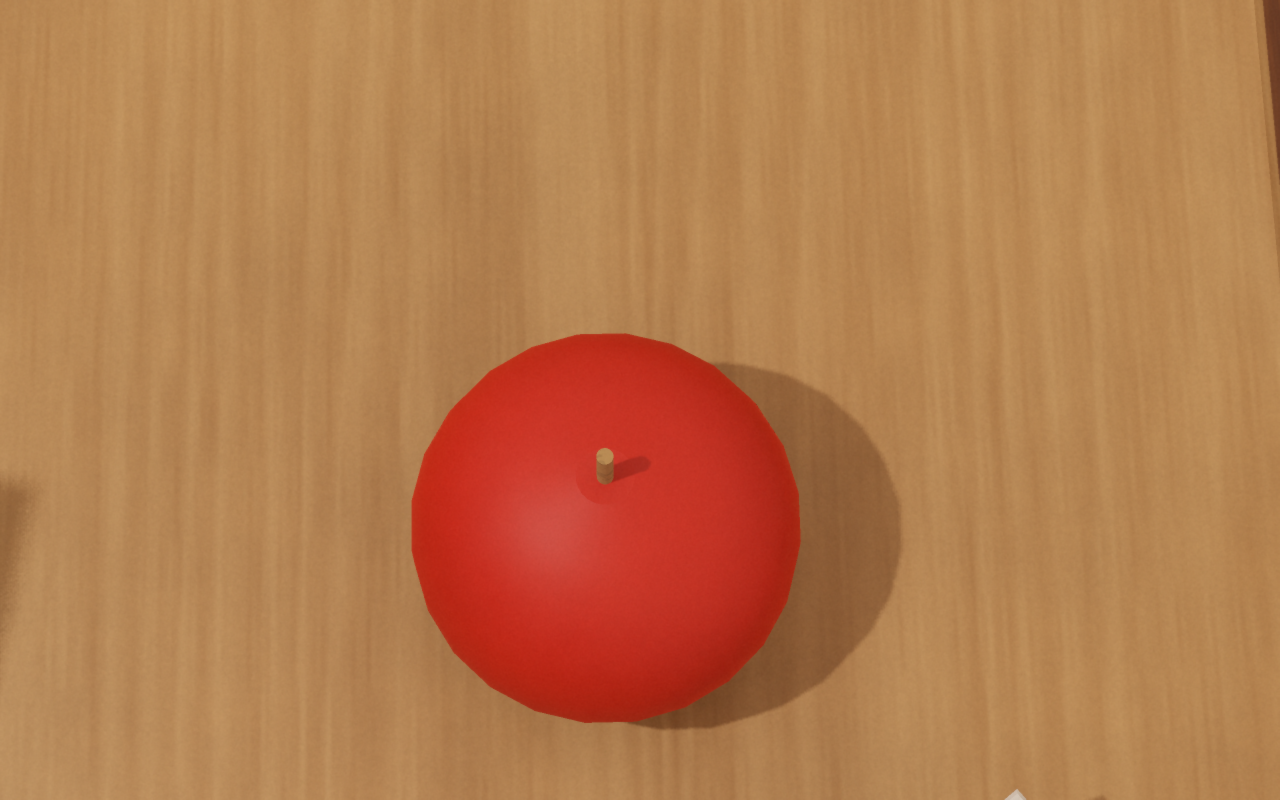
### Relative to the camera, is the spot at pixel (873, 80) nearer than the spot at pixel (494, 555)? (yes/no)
No

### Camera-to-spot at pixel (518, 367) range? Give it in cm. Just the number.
51.2

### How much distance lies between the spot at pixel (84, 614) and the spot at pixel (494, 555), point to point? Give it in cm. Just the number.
8.6

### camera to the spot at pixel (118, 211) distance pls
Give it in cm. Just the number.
56.9

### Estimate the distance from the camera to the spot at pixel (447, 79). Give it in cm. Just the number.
57.7

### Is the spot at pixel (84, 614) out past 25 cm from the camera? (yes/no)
Yes

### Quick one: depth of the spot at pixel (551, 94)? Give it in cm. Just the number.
57.6

